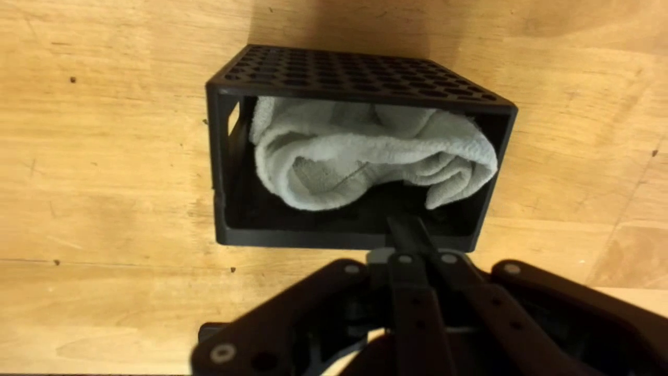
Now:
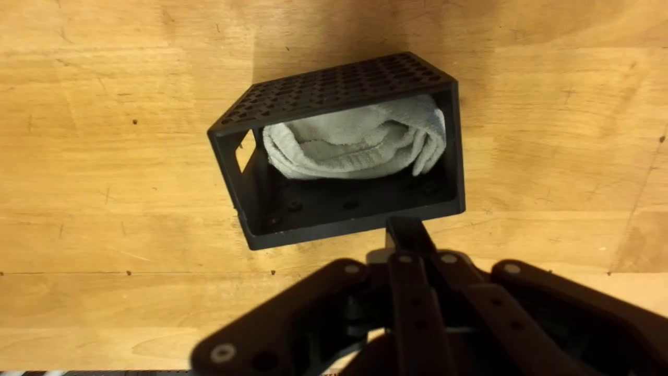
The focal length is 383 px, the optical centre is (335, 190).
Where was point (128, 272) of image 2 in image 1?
[56, 262]
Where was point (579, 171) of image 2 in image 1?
[570, 180]
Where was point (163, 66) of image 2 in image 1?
[114, 14]
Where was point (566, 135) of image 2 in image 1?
[563, 140]
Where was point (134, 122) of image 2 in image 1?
[72, 80]
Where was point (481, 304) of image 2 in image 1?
on the gripper
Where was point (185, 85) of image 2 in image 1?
[140, 40]
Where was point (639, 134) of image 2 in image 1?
[634, 146]
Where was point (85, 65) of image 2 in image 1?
[9, 0]
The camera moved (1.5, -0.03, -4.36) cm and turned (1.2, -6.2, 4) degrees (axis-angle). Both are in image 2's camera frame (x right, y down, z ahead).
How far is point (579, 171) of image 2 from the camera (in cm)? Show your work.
In image 1: (570, 180)
Lens distortion: small
With the camera's turn undone = (570, 180) rotated by (-1.2, 6.2, -4) degrees = (630, 168)
Parallax in x = 630 − 579 = 51 px
Pixels from centre = 630 − 335 = 295 px
Depth = (focal length × move right − pixels from centre × move ahead) / parallax = (383 × 1.5 − 295 × (-4.36)) / 51 = (574.5 − (-1286.2)) / 51 = 1860.7 / 51 = 36.5 cm
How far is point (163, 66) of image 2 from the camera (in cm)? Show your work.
In image 1: (114, 14)
Lens distortion: small
With the camera's turn undone = (114, 14) rotated by (-1.2, 6.2, -4) degrees = (157, 46)
Parallax in y = 46 − 66 = -20 px
Pixels from centre = 46 − 190 = -144 px
Depth = (focal length × move down − pixels from centre × move ahead) / parallax = (383 × (-0.03) − (-144) × (-4.36)) / (-20) = (-11.49 − 627.84) / (-20) = -639.33 / (-20) = 32.0 cm
